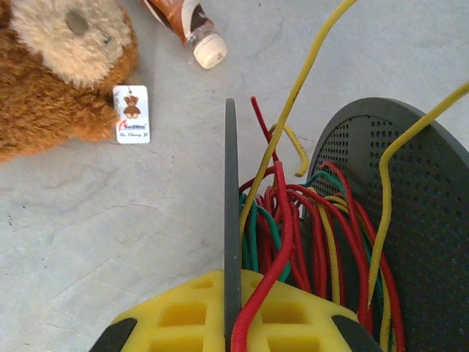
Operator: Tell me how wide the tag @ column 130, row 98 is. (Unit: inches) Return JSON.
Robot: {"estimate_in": 1.1}
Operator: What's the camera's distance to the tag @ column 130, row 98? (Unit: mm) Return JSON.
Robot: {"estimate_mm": 274}
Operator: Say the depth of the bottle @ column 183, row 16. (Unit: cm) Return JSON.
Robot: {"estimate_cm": 27.5}
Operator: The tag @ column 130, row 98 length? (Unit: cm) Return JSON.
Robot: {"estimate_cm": 5.5}
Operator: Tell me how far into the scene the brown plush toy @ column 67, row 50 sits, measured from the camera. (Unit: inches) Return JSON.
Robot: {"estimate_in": 8.4}
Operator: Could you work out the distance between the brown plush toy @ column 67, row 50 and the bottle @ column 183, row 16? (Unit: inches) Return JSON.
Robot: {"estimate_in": 4.5}
